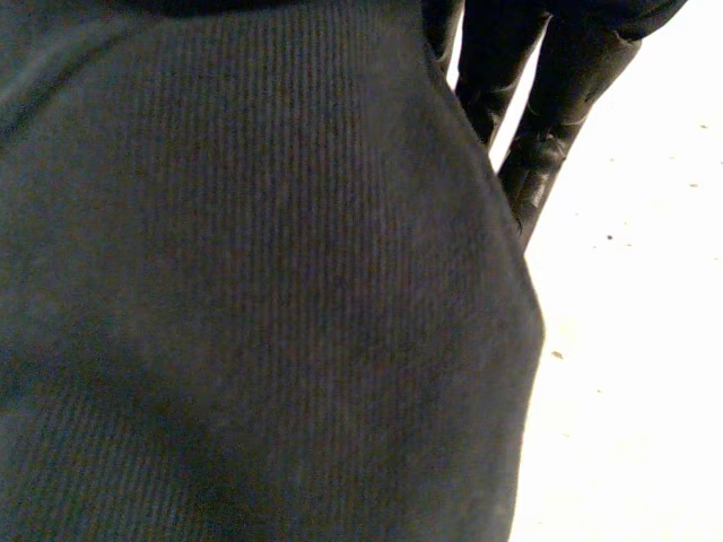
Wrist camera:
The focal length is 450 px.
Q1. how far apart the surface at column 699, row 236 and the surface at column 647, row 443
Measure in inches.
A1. Roughly 8.8 in in a straight line.

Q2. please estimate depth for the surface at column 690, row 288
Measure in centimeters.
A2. 46.2 cm or so.

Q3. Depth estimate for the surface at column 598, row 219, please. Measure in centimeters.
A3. It's 49.4 cm away.

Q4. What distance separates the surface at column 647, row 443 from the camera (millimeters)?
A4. Close to 438 mm.

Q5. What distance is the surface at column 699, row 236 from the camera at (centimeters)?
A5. The depth is 47.2 cm.

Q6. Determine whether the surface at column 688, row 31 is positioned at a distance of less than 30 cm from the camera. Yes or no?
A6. No.

